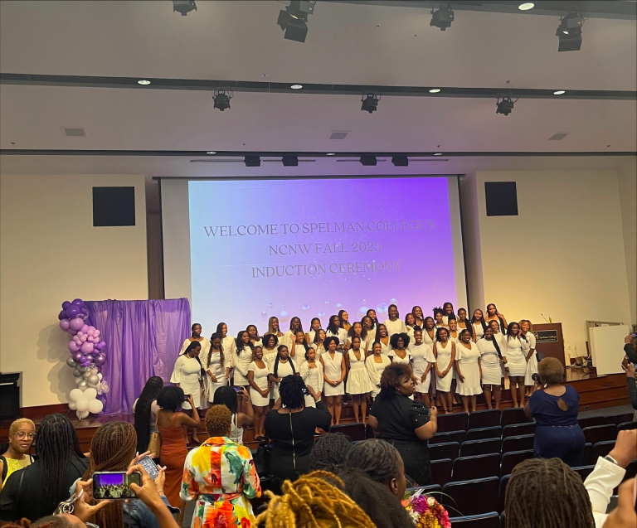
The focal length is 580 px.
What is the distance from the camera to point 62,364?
9711 millimetres

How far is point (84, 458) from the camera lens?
8.69 ft

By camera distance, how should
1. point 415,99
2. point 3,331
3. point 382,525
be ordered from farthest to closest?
1. point 3,331
2. point 415,99
3. point 382,525

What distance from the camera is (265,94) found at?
290 inches

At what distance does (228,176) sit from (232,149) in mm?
1552

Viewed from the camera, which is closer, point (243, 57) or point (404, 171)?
point (243, 57)

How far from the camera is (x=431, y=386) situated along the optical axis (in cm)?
895

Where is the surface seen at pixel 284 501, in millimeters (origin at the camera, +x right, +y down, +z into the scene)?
(-67, 472, 1160)

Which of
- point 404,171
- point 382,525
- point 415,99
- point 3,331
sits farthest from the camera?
point 404,171

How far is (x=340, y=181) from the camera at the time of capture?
1142cm

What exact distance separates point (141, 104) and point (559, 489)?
7.01m

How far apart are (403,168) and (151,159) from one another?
4.77 m

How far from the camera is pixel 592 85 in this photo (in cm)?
774

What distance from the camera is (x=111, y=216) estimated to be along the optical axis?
10.1 m

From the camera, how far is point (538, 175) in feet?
39.5

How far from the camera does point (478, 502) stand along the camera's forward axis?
3.63 metres

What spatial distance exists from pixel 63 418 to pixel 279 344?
631 centimetres

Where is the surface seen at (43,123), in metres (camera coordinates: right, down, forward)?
(-3.63, -1.86, 7.72)

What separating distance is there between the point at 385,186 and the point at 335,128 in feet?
10.0

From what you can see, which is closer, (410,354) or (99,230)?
(410,354)

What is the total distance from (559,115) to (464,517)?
7482mm

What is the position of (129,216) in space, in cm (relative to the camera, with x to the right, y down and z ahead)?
(-328, -82, 1017)

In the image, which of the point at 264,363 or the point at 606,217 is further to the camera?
the point at 606,217
